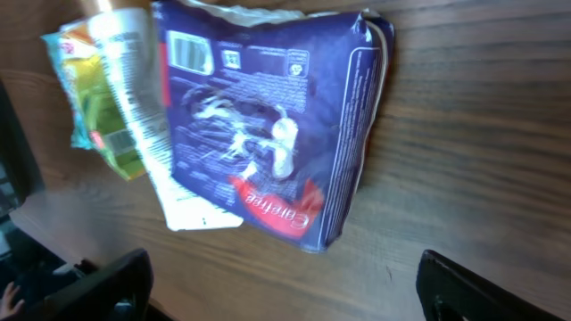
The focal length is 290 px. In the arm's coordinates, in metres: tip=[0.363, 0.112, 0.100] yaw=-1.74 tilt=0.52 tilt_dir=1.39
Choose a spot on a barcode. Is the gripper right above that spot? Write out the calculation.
Barcode: at (189, 45)
Going straight down, the gripper lands at: (350, 179)
Gap right in the image ≈ -0.090 m
Gap up in the image ≈ 0.062 m
Image right, in the arm's axes = (cos(yaw), sin(yaw)) = (cos(-1.74), sin(-1.74)) = (-0.168, -0.986)
Image up, in the arm's axes = (-sin(yaw), cos(yaw)) = (0.986, -0.168)
Move = gap right · image right + gap up · image up = -0.090 · (-0.168, -0.986) + 0.062 · (0.986, -0.168) = (0.076, 0.078) m
Target = tip + move = (0.363, 0.112) + (0.076, 0.078) = (0.439, 0.190) m
Distance to move = √(0.076² + 0.078²) = 0.109 m
Lined up (within 0.02 m)? 0.109 ≥ 0.02, so no
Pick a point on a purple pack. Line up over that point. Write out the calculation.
Purple pack: at (272, 84)
Going straight down, the gripper lands at: (350, 179)
Gap right in the image ≈ -0.038 m
Gap up in the image ≈ 0.046 m
Image right, in the arm's axes = (cos(yaw), sin(yaw)) = (cos(-1.74), sin(-1.74)) = (-0.168, -0.986)
Image up, in the arm's axes = (-sin(yaw), cos(yaw)) = (0.986, -0.168)
Move = gap right · image right + gap up · image up = -0.038 · (-0.168, -0.986) + 0.046 · (0.986, -0.168) = (0.052, 0.030) m
Target = tip + move = (0.363, 0.112) + (0.052, 0.030) = (0.415, 0.142) m
Distance to move = √(0.052² + 0.030²) = 0.060 m
Lined up before moving (within 0.02 m)? 0.060 ≥ 0.02, so no
